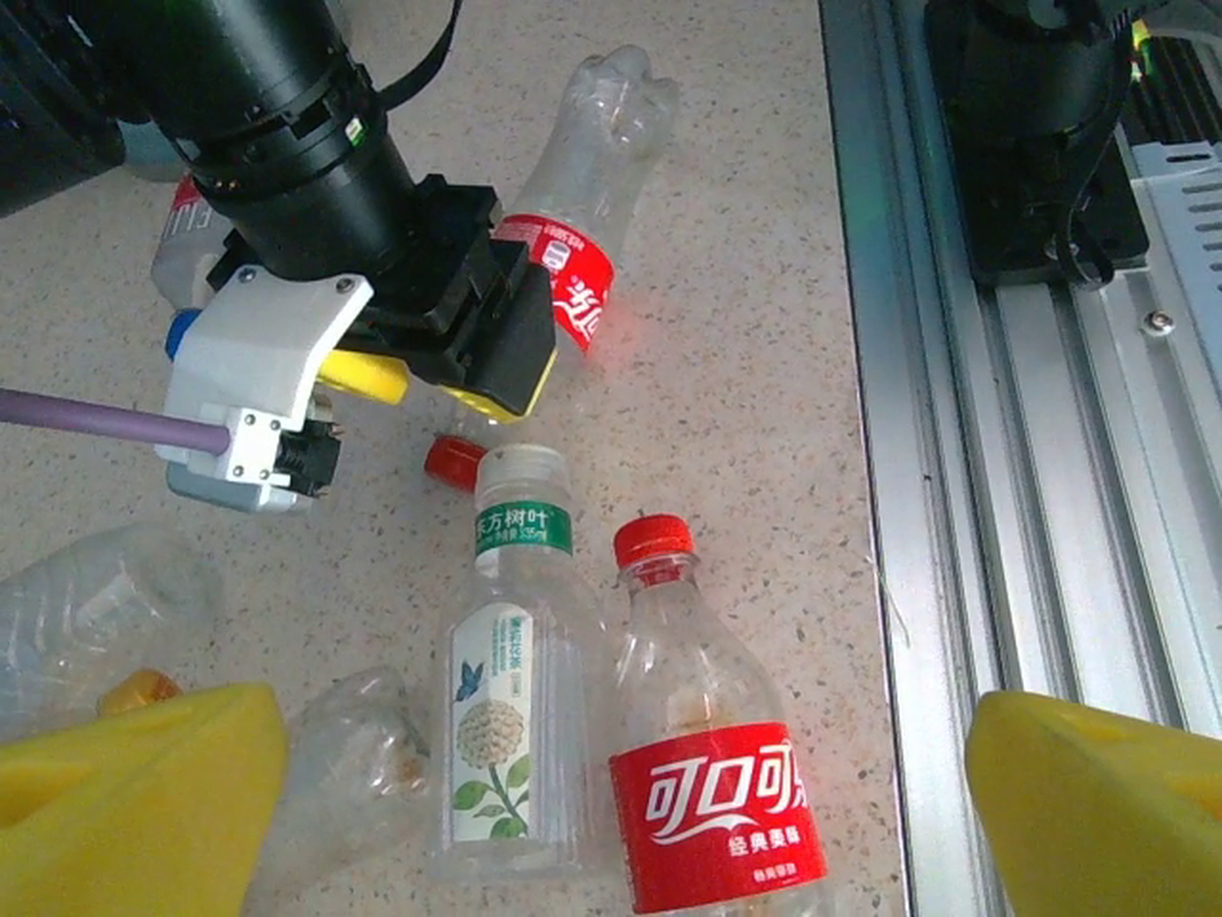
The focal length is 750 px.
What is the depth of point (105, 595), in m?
0.32
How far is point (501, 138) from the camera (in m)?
0.47
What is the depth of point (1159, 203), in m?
0.33
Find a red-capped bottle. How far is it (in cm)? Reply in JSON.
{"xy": [718, 831], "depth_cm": 21.5}
